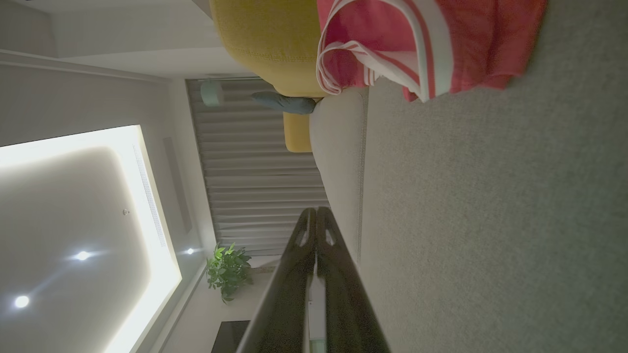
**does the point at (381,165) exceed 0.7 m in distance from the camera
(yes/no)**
no

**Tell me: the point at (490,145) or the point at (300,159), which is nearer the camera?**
point at (490,145)

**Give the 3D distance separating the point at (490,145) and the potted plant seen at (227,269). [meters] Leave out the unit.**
3.84

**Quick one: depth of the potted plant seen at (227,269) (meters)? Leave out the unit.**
3.54

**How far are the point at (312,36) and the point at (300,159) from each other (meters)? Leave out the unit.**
3.47

